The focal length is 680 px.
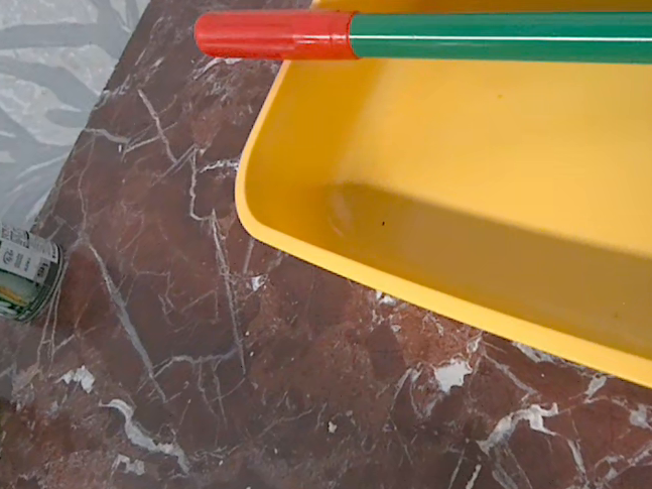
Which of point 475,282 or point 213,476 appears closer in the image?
point 475,282

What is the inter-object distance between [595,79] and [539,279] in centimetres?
10.5

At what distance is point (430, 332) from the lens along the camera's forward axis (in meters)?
0.360

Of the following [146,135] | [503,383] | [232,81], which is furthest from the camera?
[146,135]

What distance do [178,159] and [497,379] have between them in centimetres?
37.0

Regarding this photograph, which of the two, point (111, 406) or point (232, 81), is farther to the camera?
point (232, 81)

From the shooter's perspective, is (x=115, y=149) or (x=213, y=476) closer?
(x=213, y=476)

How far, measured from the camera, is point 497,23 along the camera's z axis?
0.319m

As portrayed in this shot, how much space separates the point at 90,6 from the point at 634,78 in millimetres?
641

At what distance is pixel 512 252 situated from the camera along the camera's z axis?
0.335 metres

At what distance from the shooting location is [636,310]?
0.926 feet

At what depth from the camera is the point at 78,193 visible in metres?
0.708

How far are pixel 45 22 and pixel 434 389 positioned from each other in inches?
24.11

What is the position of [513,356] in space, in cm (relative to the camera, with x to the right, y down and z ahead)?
(9.2, 5.0, 32.1)

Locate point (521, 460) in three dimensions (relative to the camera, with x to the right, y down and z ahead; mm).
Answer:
(90, 90, 301)

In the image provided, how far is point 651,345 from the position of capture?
273 millimetres

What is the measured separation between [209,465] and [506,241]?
0.226 metres

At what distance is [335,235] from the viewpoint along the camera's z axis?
1.363 feet

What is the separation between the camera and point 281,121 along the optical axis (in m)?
0.416

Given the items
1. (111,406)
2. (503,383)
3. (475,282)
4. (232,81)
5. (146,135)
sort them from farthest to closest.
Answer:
(146,135) > (232,81) > (111,406) > (475,282) > (503,383)

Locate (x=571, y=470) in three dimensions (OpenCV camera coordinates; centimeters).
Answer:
(10.7, 9.0, 28.3)

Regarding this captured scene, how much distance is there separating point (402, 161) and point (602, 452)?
20.0 centimetres

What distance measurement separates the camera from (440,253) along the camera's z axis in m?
0.366
